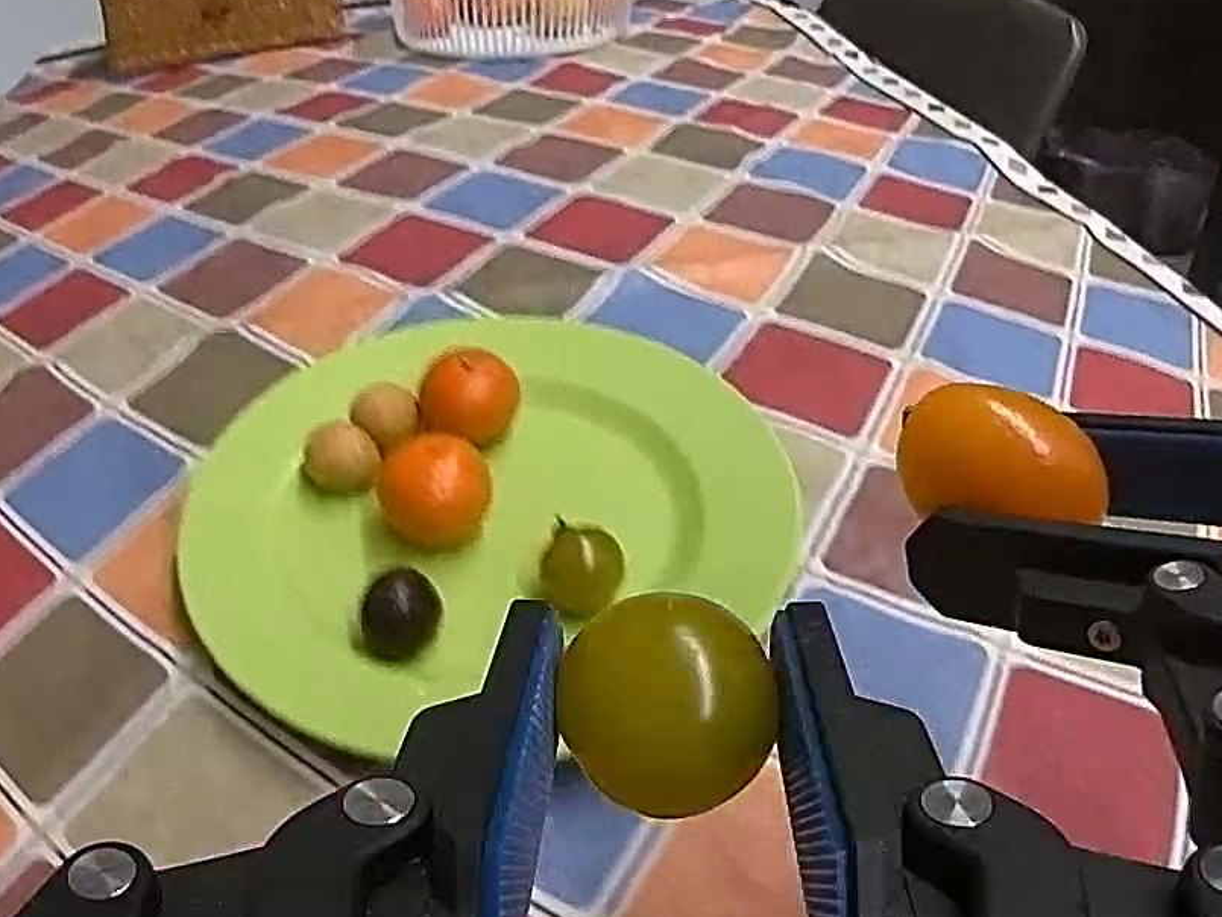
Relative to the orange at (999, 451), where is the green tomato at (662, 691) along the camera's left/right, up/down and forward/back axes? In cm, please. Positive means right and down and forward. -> (-5, 3, -4)
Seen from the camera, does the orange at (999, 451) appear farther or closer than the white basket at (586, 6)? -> closer
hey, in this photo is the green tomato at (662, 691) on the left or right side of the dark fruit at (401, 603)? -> right
